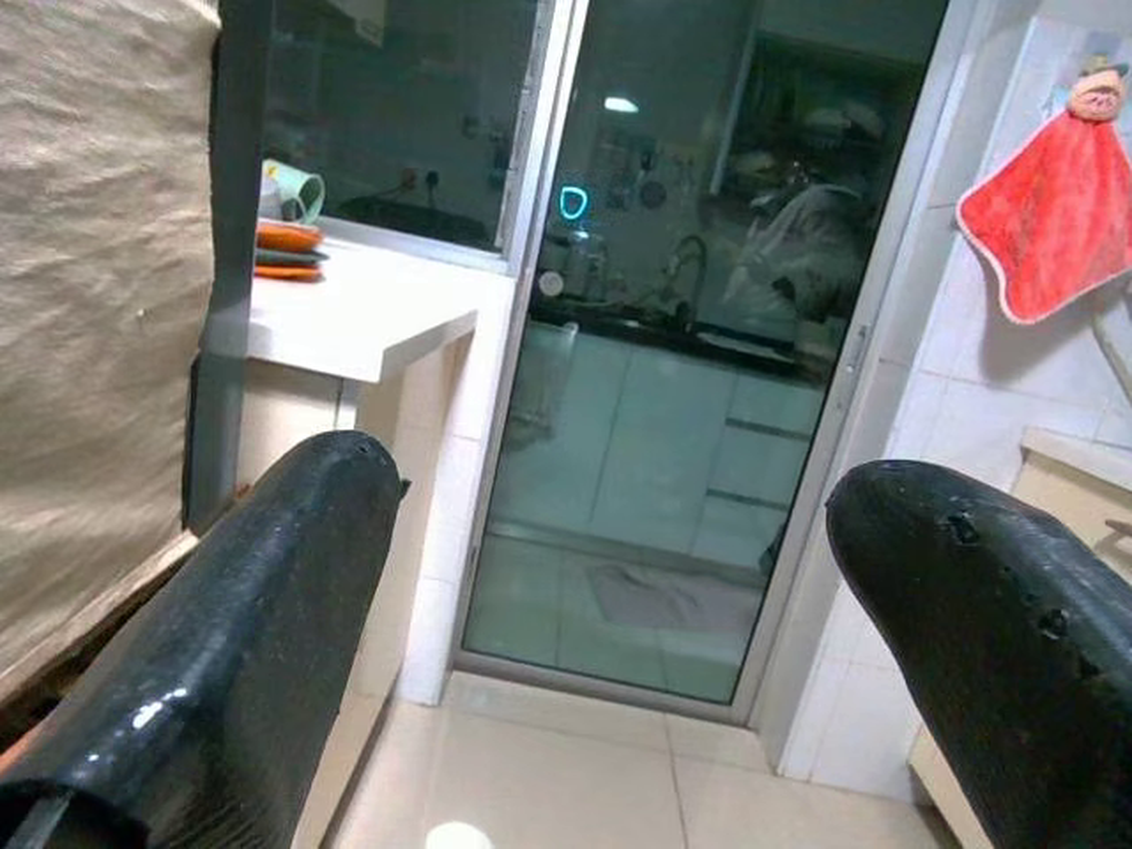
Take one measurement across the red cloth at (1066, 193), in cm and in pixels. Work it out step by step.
Actual span ≈ 21.2 cm
Edge pixels: (1033, 134), (1115, 278)
Span in the image = √((1115 - 1033)² + (278 - 134)²) = 166 px
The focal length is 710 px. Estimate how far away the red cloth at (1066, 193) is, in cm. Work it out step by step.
Depth = focal length × actual span / span in the image = 710 × 21.2 / 166 = 90.7 cm
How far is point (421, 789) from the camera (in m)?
1.059
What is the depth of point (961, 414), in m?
1.005
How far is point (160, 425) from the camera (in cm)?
41.2
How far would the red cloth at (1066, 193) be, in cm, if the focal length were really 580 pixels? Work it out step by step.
Depth = focal length × actual span / span in the image = 580 × 21.2 / 166 = 74.1 cm
